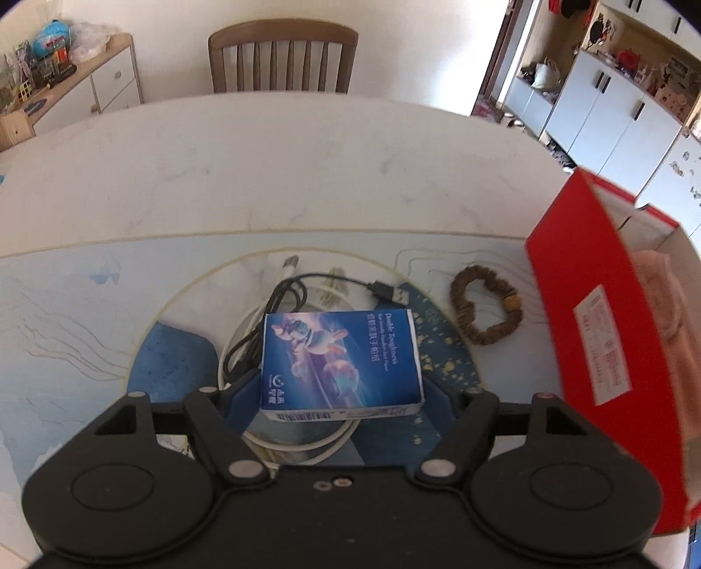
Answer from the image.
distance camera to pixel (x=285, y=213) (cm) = 27
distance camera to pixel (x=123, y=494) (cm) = 4
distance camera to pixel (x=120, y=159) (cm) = 30
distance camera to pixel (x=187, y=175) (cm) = 29
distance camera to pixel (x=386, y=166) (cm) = 32
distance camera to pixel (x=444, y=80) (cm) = 98
